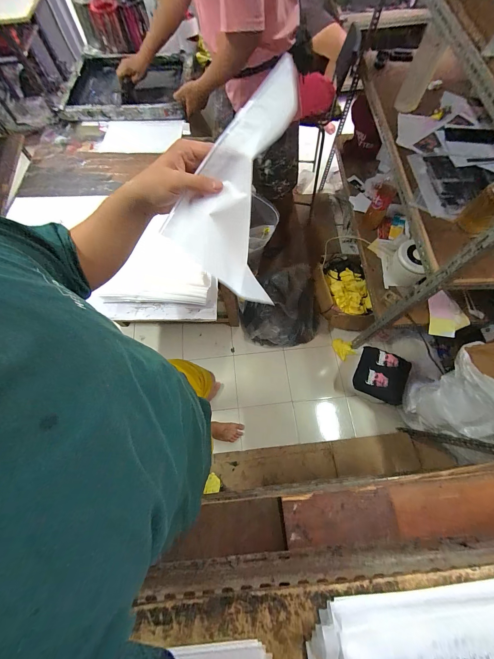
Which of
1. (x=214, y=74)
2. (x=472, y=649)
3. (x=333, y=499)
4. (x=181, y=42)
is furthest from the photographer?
(x=181, y=42)

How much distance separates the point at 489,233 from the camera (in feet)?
1.882

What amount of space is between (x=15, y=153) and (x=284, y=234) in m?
1.713

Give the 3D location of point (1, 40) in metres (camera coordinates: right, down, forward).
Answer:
(-1.605, -1.887, 1.622)

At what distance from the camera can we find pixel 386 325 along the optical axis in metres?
1.076

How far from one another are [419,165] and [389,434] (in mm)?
1150

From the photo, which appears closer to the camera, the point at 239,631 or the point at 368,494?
the point at 239,631

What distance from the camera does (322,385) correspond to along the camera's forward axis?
4.393 feet

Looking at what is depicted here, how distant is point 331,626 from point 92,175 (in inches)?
49.73

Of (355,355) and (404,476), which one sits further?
(355,355)

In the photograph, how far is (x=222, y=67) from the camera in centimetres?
87.9

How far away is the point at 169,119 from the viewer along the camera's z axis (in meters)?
0.990

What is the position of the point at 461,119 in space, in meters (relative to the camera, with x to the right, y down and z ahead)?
(0.816, -0.798, 0.937)

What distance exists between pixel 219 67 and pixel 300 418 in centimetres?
150.1

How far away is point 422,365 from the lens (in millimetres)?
1371

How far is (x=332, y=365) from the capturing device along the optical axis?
1364 mm

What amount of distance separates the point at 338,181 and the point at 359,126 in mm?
595

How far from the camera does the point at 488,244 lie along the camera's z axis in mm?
587

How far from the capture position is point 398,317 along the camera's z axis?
1012mm

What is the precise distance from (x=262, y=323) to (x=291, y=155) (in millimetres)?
779

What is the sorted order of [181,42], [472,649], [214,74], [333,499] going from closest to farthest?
[472,649]
[333,499]
[214,74]
[181,42]

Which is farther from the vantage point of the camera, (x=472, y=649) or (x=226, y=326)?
(x=226, y=326)

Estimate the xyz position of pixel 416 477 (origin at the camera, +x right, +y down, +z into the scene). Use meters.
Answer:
(0.427, 0.371, 0.618)
